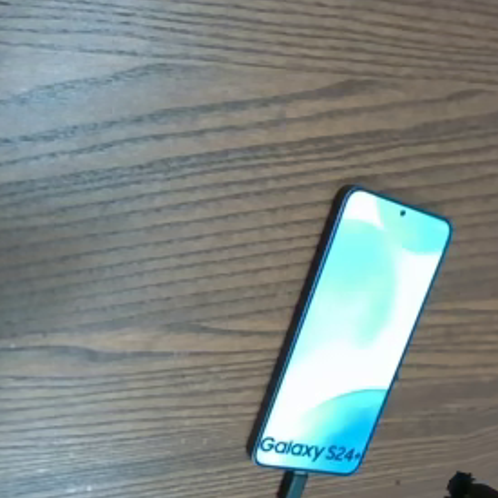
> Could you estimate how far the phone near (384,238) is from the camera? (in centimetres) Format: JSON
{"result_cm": 30.8}
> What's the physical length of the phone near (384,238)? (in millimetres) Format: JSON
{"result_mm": 155}
